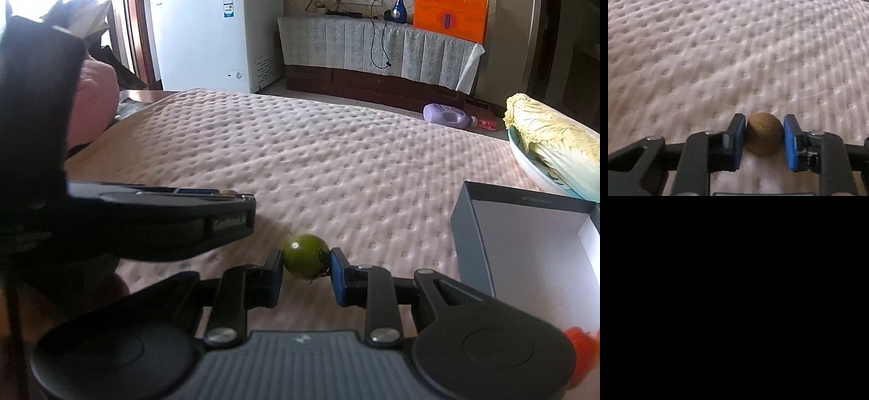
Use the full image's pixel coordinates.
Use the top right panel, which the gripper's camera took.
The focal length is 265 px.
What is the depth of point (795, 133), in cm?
11.2
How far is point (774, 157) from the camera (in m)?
0.155
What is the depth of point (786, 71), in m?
0.227
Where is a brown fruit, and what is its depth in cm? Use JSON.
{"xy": [764, 133], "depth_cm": 14.5}
